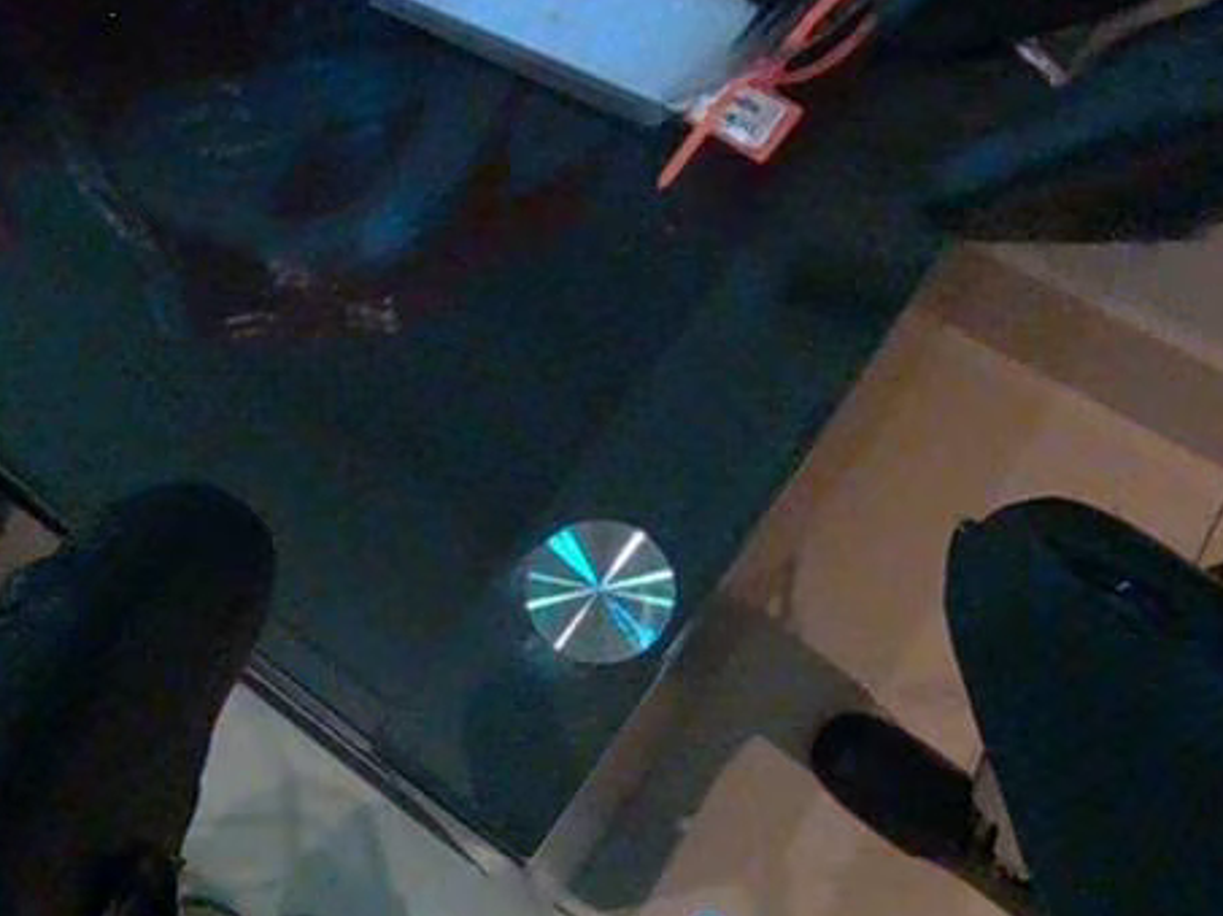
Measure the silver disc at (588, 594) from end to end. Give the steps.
True size: about 2.9 cm
Endpoints: (524, 609), (674, 575)
Size in the image = sqrt((674 - 524)^2 + (609 - 575)^2) = 154 px
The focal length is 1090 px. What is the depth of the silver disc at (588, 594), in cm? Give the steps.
Depth = focal length * true size / size in the image = 1090 * 2.9 / 154 = 20.5 cm
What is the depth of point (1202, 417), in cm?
79.3
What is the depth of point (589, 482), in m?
0.218
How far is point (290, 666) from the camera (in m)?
0.206
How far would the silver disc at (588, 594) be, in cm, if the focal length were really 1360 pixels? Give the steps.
Depth = focal length * true size / size in the image = 1360 * 2.9 / 154 = 25.6 cm
